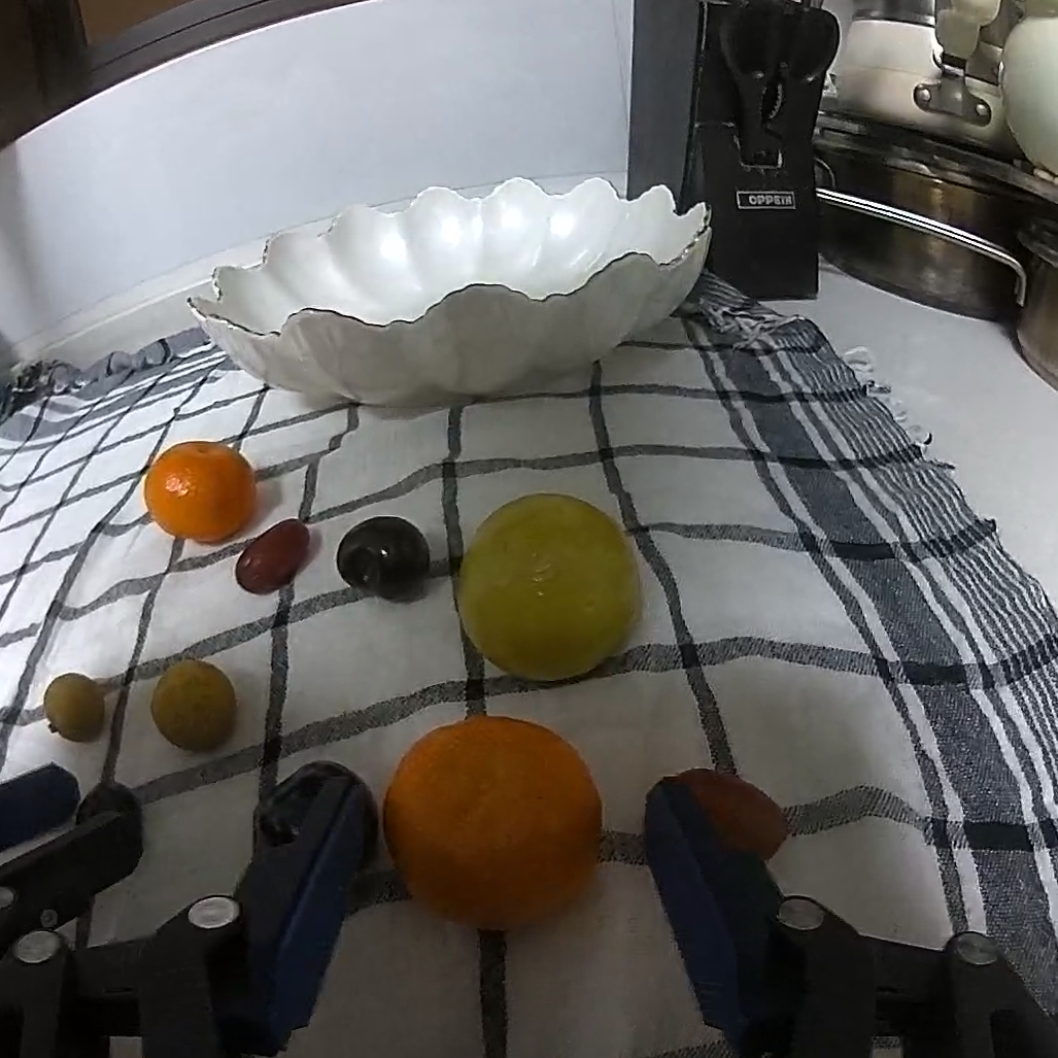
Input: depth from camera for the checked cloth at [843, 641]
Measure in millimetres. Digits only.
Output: 166
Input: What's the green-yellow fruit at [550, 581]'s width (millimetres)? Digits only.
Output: 45
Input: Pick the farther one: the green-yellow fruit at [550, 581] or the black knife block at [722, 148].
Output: black knife block
